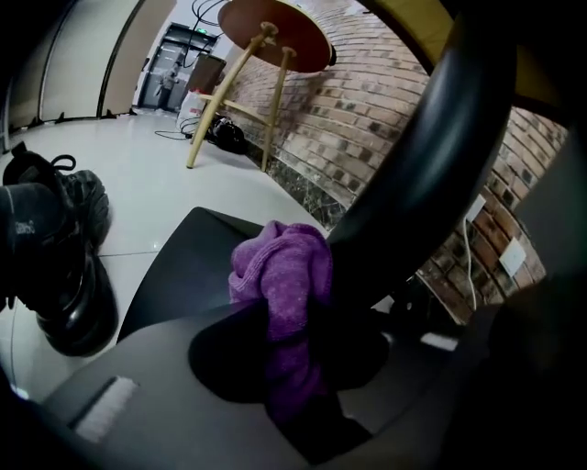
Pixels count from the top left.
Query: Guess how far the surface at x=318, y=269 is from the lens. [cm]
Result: 10.4
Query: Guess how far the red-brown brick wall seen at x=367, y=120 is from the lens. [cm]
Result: 42.8
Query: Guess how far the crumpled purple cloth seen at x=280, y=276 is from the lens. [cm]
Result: 9.2
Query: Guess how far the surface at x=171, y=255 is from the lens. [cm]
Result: 14.9
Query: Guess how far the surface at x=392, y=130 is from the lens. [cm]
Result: 37.1
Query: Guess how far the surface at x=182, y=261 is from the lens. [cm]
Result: 14.9
